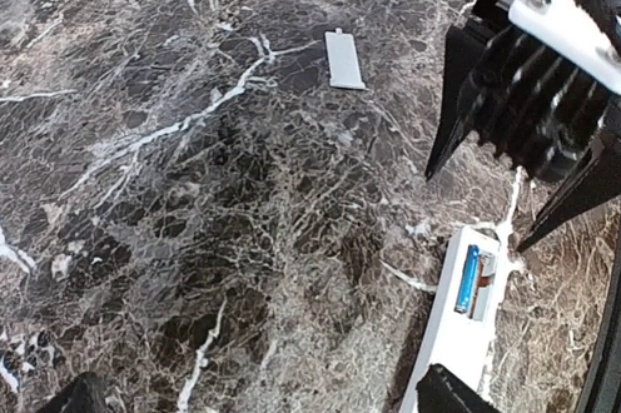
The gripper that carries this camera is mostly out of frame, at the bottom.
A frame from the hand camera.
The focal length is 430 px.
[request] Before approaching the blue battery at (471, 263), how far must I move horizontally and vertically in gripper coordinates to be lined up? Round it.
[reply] right by 13 cm / down by 6 cm
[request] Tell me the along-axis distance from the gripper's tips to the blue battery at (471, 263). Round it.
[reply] 13 cm
